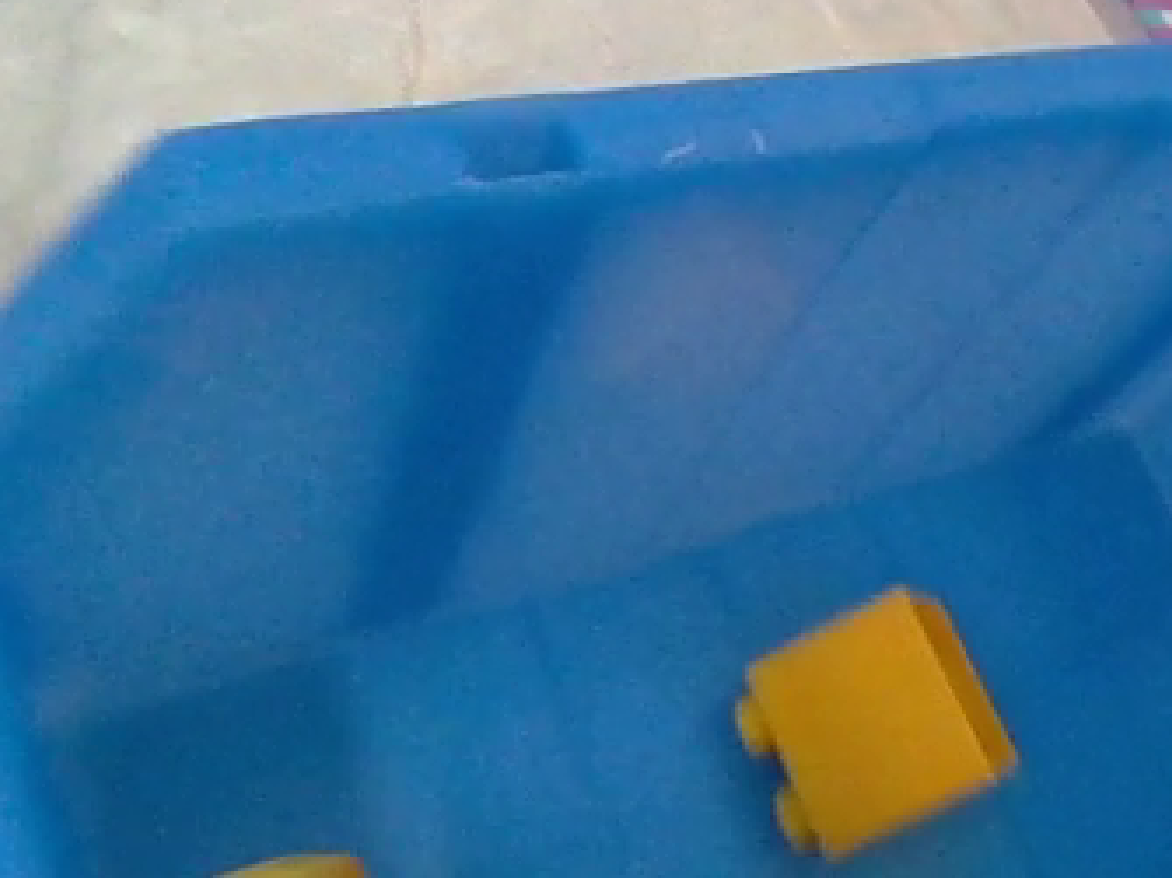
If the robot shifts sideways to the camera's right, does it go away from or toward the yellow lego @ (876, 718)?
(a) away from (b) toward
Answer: (b) toward
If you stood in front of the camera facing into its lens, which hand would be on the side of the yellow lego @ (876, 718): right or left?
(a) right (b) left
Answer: (b) left
